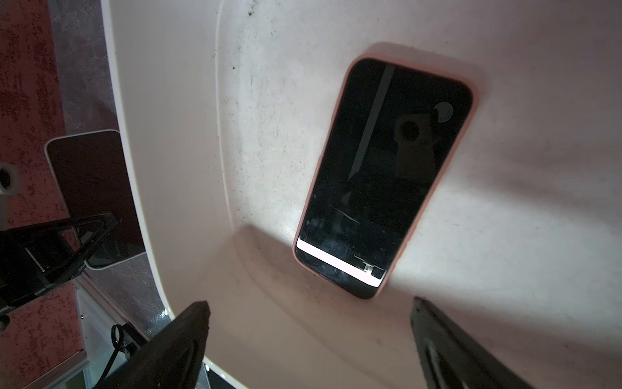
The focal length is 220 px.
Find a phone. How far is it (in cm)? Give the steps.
Position in the image: (402, 110)
Edge pixels: (346, 290), (416, 69)
Apparent size = √((416 − 346)² + (290 − 69)²) = 232 px
Actual size ≈ 15.7 cm
Depth = focal length × actual size / apparent size = 220 × 15.7 / 232 = 14.9 cm
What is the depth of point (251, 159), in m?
0.20
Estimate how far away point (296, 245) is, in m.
0.20
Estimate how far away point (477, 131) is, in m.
0.12
